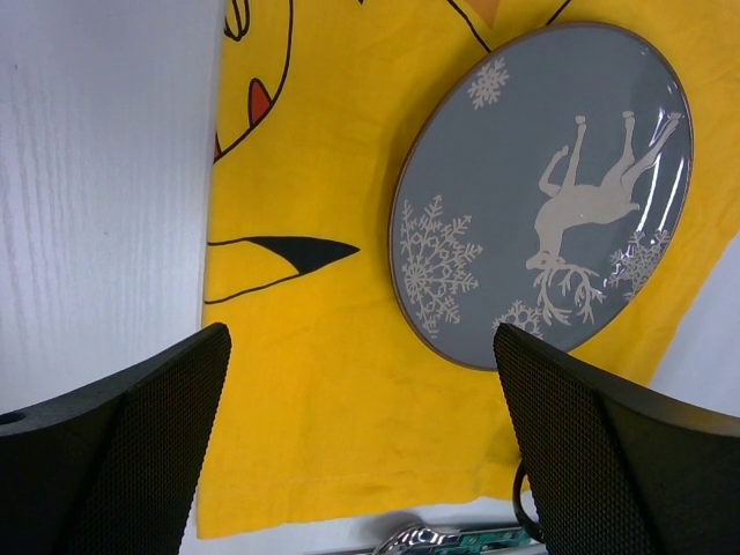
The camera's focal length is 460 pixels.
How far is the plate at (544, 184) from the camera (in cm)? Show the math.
Real size ~ 21.1 cm
Edge pixels: (437, 351), (644, 40)
Size in the image = sqrt((644 - 437)**2 + (351 - 40)**2) = 374 px
Distance = focal length * real size / size in the image = 460 * 21.1 / 374 = 26.0 cm
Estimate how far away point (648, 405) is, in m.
0.082
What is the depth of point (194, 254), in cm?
23.2
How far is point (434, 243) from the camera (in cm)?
26.2
